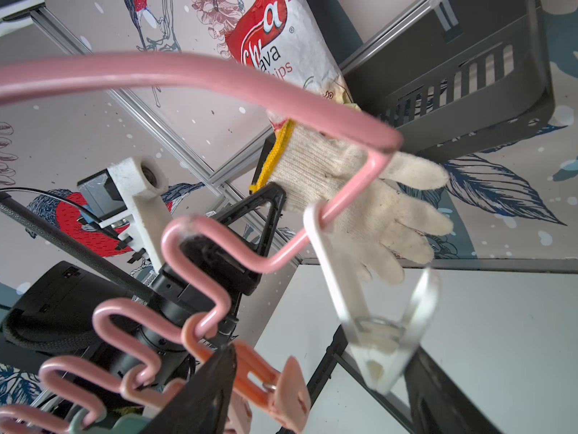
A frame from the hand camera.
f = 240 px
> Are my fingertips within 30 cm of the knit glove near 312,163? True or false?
True
